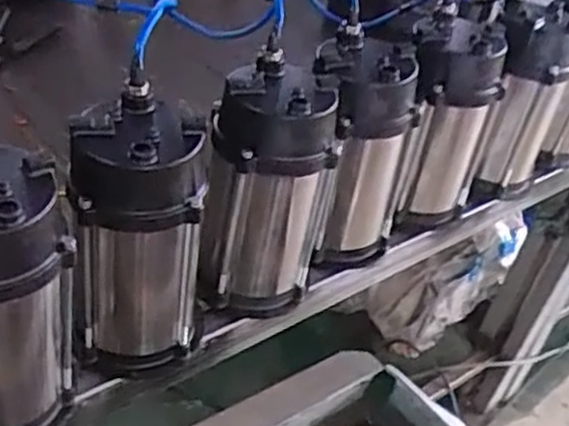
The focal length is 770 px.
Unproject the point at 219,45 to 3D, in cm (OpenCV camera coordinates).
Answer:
(-9.0, -23.1, 105.6)

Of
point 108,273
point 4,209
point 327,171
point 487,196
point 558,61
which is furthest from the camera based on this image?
point 487,196

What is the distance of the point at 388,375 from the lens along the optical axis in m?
0.819

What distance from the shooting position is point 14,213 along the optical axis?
53.1cm

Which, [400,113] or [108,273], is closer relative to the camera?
[108,273]

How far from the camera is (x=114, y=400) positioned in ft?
2.506

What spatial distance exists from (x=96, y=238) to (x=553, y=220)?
1018 mm

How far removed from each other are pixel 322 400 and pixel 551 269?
2.850ft

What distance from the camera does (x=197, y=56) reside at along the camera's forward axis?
1099mm

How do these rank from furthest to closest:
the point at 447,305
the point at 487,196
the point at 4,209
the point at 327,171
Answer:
1. the point at 447,305
2. the point at 487,196
3. the point at 327,171
4. the point at 4,209

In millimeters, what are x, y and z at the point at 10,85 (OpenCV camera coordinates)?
(-402, -188, 1107)

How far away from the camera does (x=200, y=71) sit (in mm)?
1146

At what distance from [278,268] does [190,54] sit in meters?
0.421

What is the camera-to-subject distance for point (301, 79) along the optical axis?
750mm

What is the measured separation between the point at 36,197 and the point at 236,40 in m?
0.508

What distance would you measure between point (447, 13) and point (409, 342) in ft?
3.300

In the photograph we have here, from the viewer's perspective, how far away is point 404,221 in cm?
99.6

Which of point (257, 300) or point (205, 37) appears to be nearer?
point (257, 300)

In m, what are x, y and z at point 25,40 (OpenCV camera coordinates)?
(-0.441, -0.294, 1.288)

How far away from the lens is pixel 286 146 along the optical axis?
72.7 centimetres

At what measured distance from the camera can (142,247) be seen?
2.173ft

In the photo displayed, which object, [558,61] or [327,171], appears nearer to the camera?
[327,171]

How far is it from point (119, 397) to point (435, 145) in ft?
1.572
